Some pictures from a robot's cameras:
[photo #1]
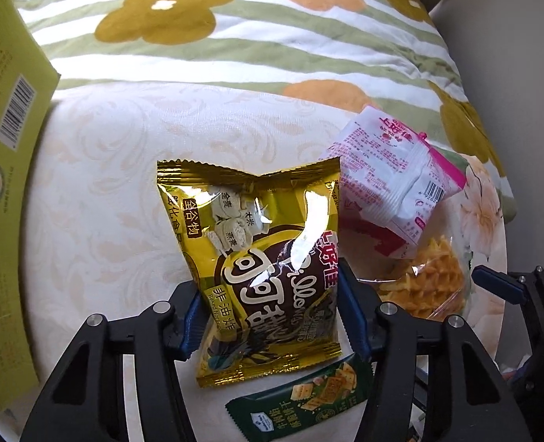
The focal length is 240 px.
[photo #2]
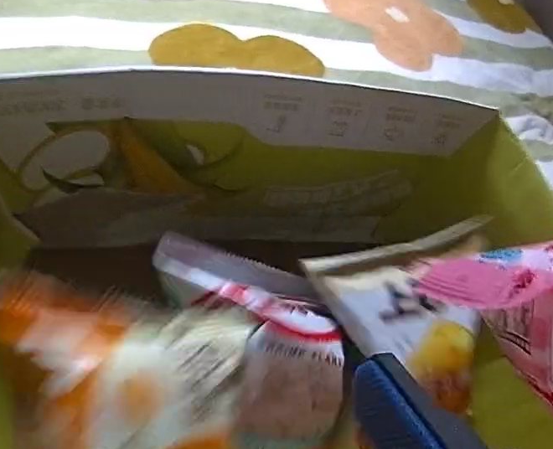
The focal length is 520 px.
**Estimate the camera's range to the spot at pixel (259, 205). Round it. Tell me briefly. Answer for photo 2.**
Somewhere near 31 centimetres.

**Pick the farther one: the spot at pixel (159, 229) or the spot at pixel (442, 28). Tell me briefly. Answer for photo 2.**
The spot at pixel (442, 28) is the farther one.

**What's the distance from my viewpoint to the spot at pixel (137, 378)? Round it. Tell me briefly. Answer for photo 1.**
Looks like 5 centimetres.

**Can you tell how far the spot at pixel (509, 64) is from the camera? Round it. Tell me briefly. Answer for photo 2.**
Approximately 95 centimetres.

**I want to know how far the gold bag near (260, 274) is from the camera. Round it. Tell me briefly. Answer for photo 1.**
The camera is 9 centimetres from the gold bag near (260, 274).

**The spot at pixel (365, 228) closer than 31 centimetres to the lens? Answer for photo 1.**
yes

